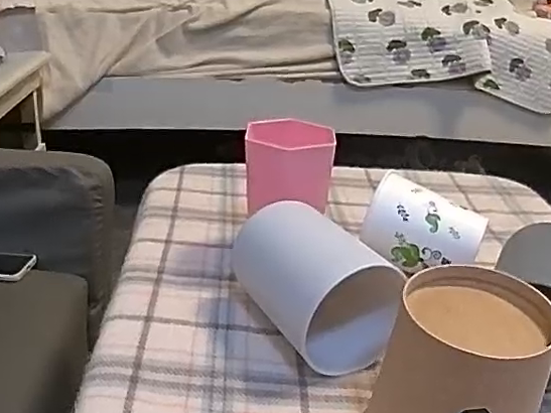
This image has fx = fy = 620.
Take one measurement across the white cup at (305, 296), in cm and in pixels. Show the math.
True size ≈ 6.8 cm
Opposite edges: (279, 332), (352, 235)
Apparent size = √((352 - 279)² + (332 - 235)²) = 121 px
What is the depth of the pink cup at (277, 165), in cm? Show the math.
True size ≈ 6.0 cm
Opposite edges: (246, 166), (333, 165)
Apparent size = √((333 - 246)² + (166 - 165)²) = 87 px
Distance from the camera = focal length · true size / apparent size = 620 · 6.0 / 87 = 42.8 cm
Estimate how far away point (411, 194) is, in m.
0.42
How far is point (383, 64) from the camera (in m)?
1.45
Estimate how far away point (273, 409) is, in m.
0.32
